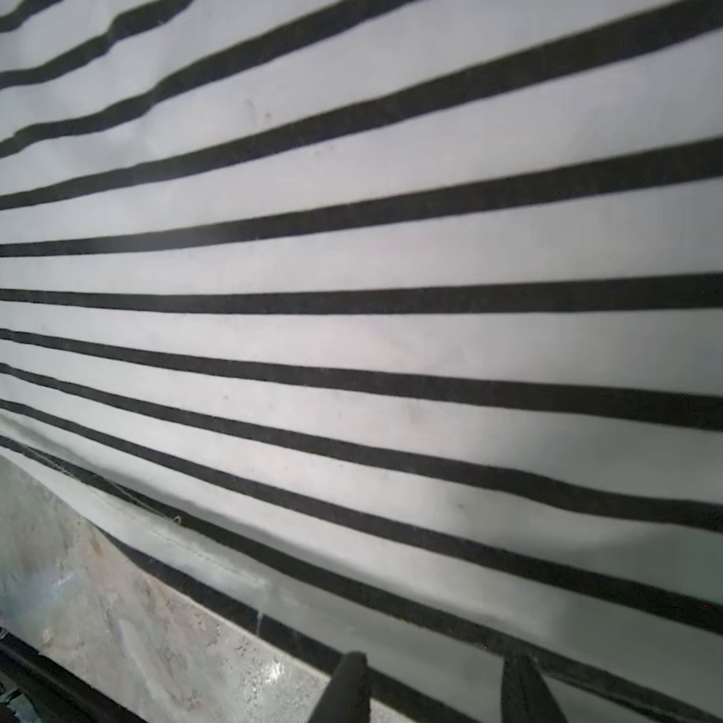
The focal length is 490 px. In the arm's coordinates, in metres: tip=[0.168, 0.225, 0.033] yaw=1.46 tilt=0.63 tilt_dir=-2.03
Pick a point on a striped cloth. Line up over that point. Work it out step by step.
Striped cloth: pixel (555, 315)
Going straight down, the gripper lands at: (486, 600)
Offset right in the picture ≈ 0.013 m
Offset up in the picture ≈ 0.064 m
Picture right, in the arm's axes = (cos(yaw), sin(yaw)) = (cos(1.46), sin(1.46)) = (0.111, 0.994)
Picture up, in the arm's axes = (-sin(yaw), cos(yaw)) = (-0.994, 0.111)
Move = offset right × picture right + offset up × picture up = 0.013 × (0.111, 0.994) + 0.064 × (-0.994, 0.111) = (-0.062, 0.020) m
Target = tip + move = (0.168, 0.225) + (-0.062, 0.020) = (0.106, 0.245) m
Length of the move = √((-0.062)² + 0.020²) = 0.065 m
Lined up to begin with (within 0.02 m)? 0.065 ≥ 0.02, so no
